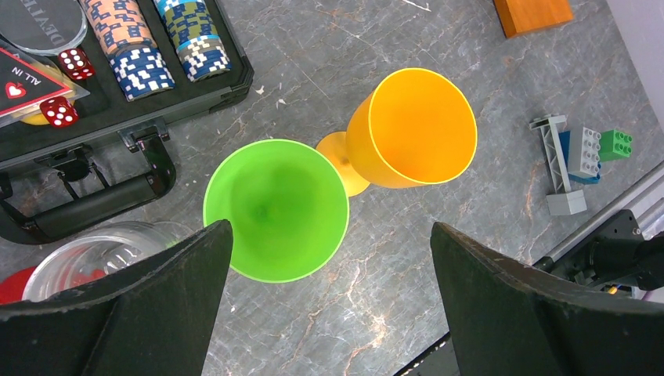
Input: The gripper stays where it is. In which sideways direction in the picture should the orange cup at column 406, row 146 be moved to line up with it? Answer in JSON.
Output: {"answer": "left"}
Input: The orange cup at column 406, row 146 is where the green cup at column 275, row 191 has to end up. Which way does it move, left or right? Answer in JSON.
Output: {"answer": "right"}
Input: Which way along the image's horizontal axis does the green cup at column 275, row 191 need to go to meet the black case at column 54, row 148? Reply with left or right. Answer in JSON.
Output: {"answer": "left"}
